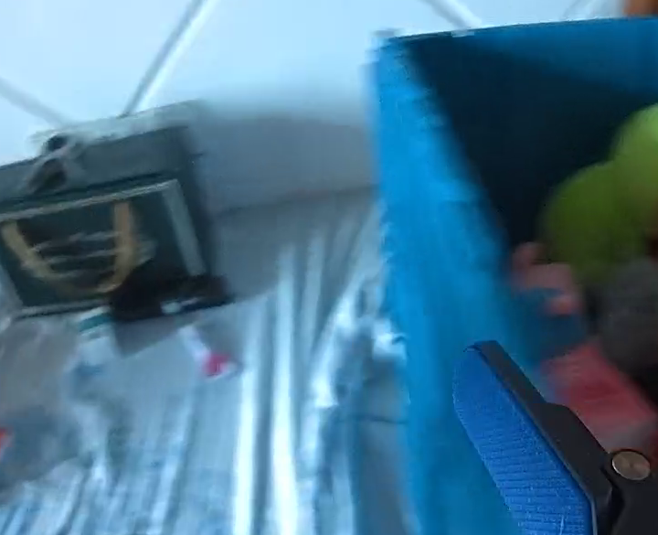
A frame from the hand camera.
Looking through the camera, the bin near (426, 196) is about 306 mm away.
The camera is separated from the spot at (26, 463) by 495 mm.
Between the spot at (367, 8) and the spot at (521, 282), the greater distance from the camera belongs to the spot at (367, 8).
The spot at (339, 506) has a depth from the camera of 434 mm.
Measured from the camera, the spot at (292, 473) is 465 mm away.
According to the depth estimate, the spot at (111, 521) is 450 mm from the camera.
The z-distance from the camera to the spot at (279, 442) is 495 mm.
